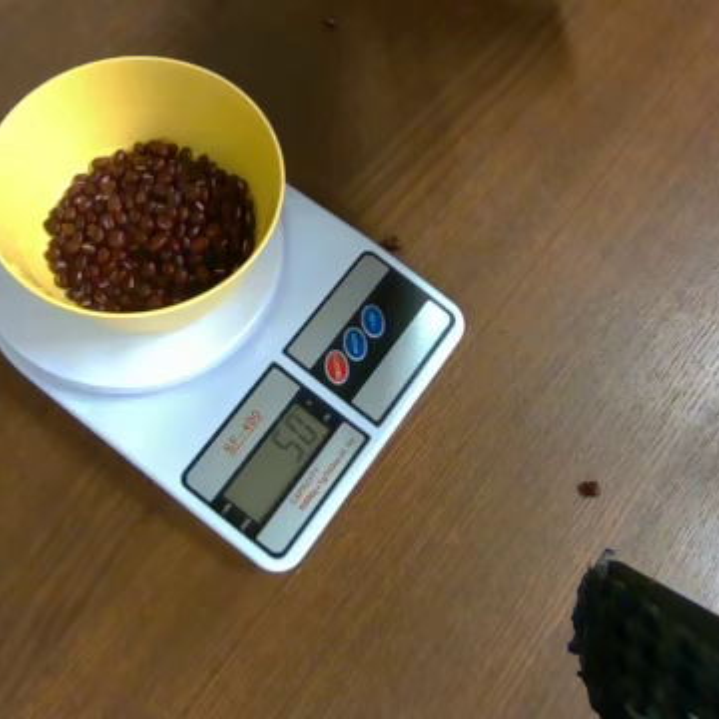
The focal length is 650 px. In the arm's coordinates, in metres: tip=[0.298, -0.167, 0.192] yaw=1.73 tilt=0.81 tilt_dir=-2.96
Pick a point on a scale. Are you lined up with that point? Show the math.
Scale: pixel (248, 428)
Going straight down, the gripper lands at: (289, 594)
Error right in the picture: about -0.018 m
Error up in the picture: about 0.069 m
Picture right, in the arm's axes = (cos(yaw), sin(yaw)) = (cos(1.73), sin(1.73)) = (-0.159, 0.987)
Picture up, in the arm's axes = (-sin(yaw), cos(yaw)) = (-0.987, -0.159)
Move = error right * picture right + error up * picture up = -0.018 * (-0.159, 0.987) + 0.069 * (-0.987, -0.159) = (-0.065, -0.029) m
Goal = tip + move = (0.298, -0.167) + (-0.065, -0.029) = (0.233, -0.196) m
Distance to move = sqrt((-0.065)^2 + (-0.029)^2) = 0.071 m
Lined up (within 0.02 m)? 0.071 >= 0.02, so no
